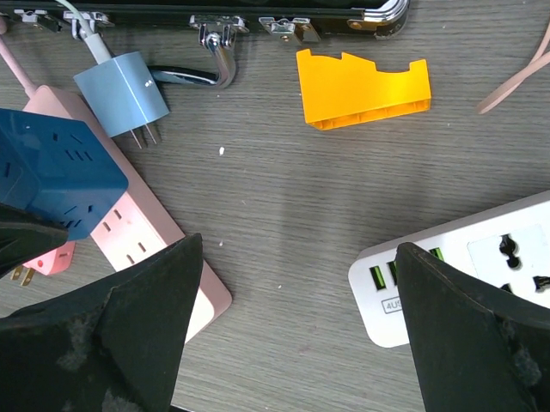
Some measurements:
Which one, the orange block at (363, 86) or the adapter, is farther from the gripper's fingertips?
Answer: the adapter
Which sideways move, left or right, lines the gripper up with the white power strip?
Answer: right
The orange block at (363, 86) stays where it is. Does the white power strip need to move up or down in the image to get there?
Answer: up
